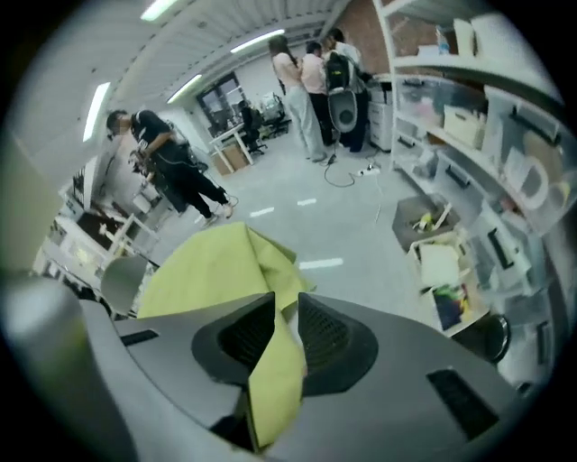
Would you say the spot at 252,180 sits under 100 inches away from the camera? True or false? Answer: True
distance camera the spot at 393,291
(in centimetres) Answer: 60.1 centimetres from the camera.
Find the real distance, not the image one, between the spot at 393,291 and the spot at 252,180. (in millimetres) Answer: It comes to 2147 millimetres.
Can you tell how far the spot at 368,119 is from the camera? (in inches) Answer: It's about 55.3 inches away.
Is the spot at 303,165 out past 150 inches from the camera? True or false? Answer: False
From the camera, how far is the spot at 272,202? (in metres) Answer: It's 1.482 metres away.
